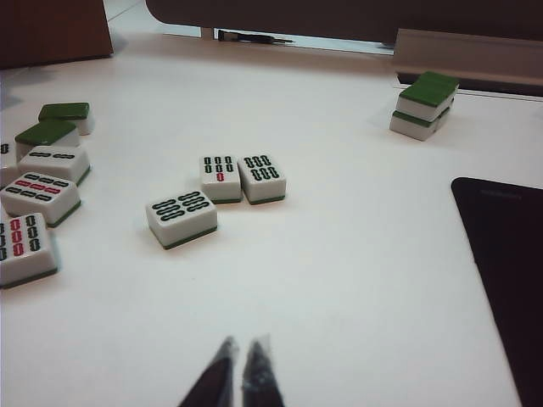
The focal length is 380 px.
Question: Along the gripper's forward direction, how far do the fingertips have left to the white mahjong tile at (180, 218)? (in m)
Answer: 0.173 metres in the pointing direction.

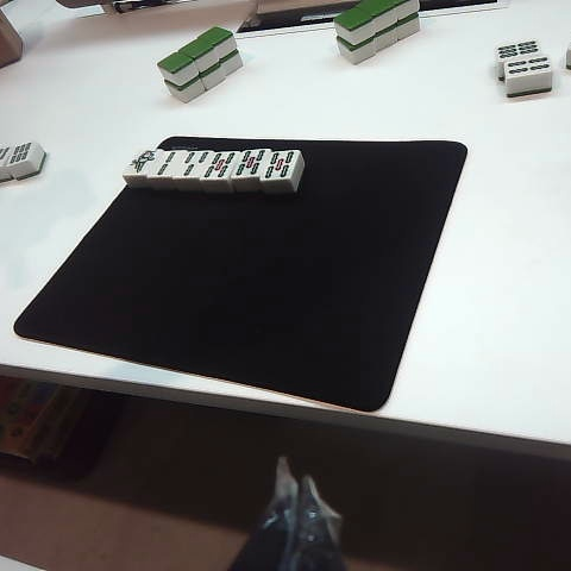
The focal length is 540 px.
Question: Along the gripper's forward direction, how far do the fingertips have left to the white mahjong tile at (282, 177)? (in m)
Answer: 0.427 metres in the pointing direction.

